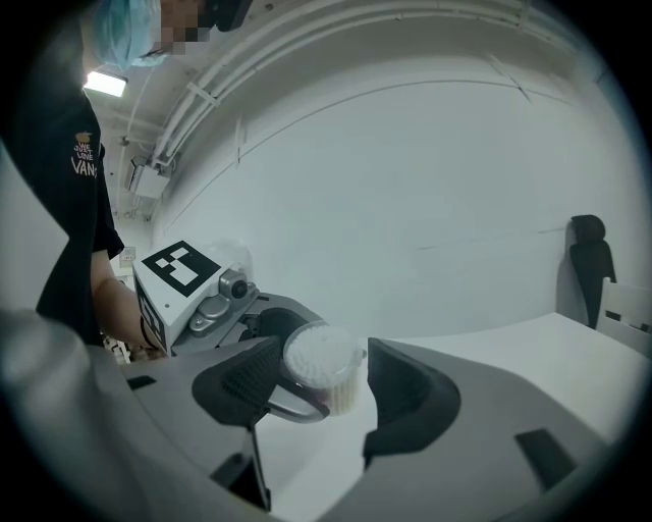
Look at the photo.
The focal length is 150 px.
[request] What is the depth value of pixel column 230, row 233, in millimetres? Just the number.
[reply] 1203
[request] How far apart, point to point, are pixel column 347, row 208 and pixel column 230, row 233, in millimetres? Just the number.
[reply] 1024
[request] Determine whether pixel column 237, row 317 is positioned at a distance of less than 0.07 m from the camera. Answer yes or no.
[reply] no
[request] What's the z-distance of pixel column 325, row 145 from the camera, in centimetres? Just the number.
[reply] 82.5
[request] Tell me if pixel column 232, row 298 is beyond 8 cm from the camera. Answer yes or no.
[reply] yes
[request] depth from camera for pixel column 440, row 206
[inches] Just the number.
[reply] 23.7
